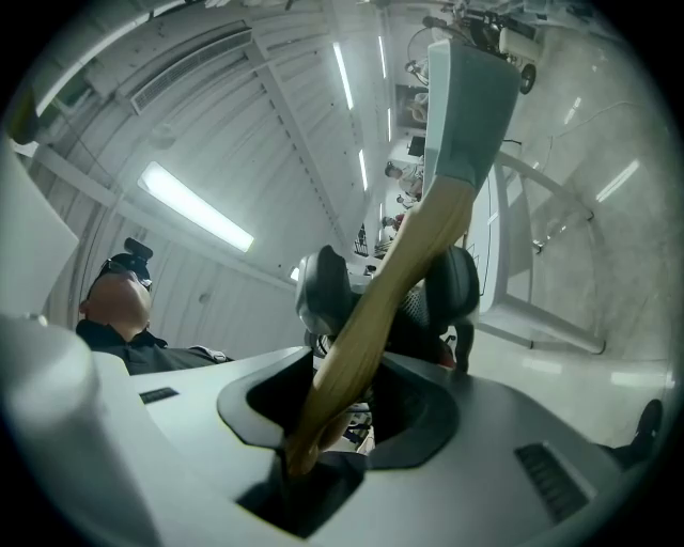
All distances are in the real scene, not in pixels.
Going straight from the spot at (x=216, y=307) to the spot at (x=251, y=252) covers 0.92 meters.
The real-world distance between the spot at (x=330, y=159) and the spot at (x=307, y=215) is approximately 1.32 meters.
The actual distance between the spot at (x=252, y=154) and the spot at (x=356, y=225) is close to 4.17 meters.
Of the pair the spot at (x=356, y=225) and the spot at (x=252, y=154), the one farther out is the spot at (x=356, y=225).
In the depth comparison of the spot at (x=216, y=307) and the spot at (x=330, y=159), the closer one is the spot at (x=216, y=307).
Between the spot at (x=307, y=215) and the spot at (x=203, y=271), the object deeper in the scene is the spot at (x=307, y=215).
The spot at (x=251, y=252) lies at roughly 2.18 meters from the camera.
